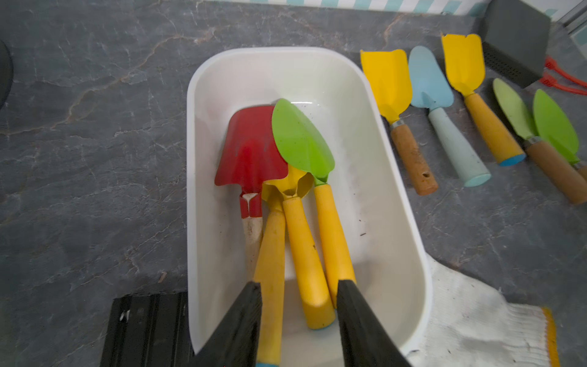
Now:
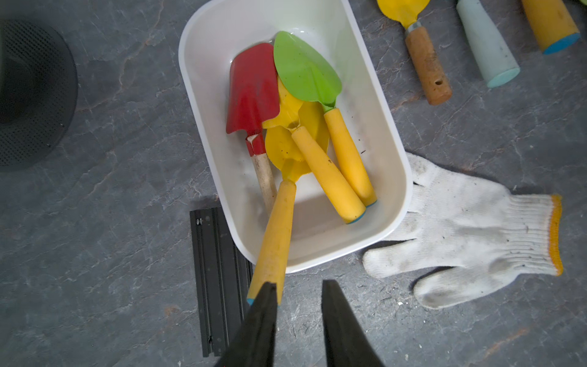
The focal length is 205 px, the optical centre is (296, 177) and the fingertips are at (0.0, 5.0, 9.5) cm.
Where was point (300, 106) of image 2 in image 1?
[300, 173]
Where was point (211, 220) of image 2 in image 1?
[145, 315]
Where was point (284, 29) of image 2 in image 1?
[285, 97]
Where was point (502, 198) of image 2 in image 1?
[500, 306]
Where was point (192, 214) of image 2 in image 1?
[117, 303]
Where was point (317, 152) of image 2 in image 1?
[305, 229]
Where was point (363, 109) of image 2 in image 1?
[368, 189]
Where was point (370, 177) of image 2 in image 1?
[364, 266]
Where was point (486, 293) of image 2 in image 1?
out of view
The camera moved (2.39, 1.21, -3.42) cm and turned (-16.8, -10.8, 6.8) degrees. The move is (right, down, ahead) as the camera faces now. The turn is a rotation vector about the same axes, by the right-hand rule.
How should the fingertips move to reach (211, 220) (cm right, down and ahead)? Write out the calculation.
Match in image 1: (145, 315)
Lens distortion: small, but non-square pixels can throw off triangulation
Estimated depth ≈ 22.9 cm
Right of the camera ≈ -9.5 cm
Down from the camera ≈ 4.5 cm
From the fingertips = (right, down, depth) − fingertips = (-9.5, 4.5, 22.9) − (0.0, 5.0, 9.5) = (-9.5, -0.5, 13.4) cm
Between the fingers? no
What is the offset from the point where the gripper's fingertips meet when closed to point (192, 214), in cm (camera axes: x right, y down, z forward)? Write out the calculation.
Match in image 1: (117, 303)
Lens distortion: small, but non-square pixels can throw off triangulation
Estimated depth ≈ 23.2 cm
Right of the camera ≈ -11.7 cm
Down from the camera ≈ 3.9 cm
From the fingertips = (right, down, depth) − fingertips = (-11.7, 3.9, 23.2) − (0.0, 5.0, 9.5) = (-11.7, -1.1, 13.7) cm
Between the fingers? no
